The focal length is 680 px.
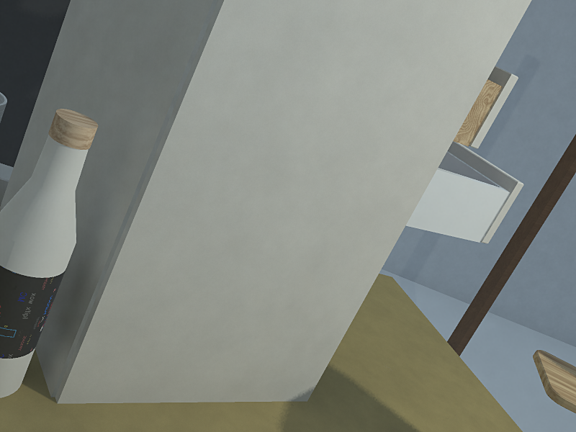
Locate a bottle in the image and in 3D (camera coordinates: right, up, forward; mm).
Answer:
(39, 243), at (-178, -19, 487)

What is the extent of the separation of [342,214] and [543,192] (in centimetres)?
220.5

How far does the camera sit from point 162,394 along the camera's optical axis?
2.016 feet

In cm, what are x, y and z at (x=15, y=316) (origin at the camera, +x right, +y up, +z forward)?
(-20.2, -7.5, 50.6)

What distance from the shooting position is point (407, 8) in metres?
0.530

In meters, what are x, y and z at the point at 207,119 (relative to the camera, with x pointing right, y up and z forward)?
(-0.059, 0.070, 0.493)

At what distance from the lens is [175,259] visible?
0.544 metres

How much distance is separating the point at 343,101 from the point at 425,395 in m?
0.464

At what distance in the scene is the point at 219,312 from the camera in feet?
1.960

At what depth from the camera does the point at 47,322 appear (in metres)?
0.595

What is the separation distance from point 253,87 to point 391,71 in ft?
0.410

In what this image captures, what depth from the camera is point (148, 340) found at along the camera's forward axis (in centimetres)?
57.3

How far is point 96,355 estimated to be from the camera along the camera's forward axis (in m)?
0.554

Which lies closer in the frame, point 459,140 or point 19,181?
point 459,140

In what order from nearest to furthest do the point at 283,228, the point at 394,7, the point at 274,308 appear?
the point at 394,7, the point at 283,228, the point at 274,308

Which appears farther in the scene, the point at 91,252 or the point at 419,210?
the point at 419,210

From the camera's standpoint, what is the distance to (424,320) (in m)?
1.087

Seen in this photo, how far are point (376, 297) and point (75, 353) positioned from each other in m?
0.622
